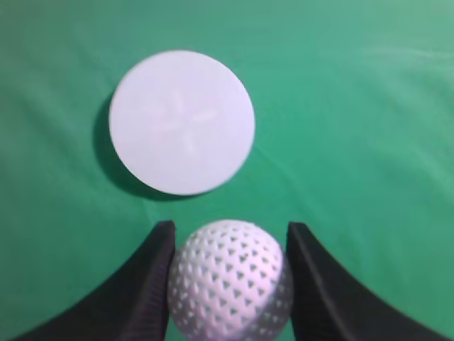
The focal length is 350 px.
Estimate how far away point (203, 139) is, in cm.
29.1
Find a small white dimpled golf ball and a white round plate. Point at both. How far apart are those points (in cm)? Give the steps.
Small white dimpled golf ball: pixel (230, 291), depth ≈ 9.3 cm
White round plate: pixel (181, 122), depth ≈ 29.3 cm
Gap across the image ≈ 7.6 cm
Depth gap = 29.3 - 9.3 = 20.0 cm
Distance = sqrt(gap across the image^2 + depth gap^2) = sqrt(7.6^2 + 20.0^2) = 21.4 cm
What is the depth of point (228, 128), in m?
0.291
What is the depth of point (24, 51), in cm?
31.5
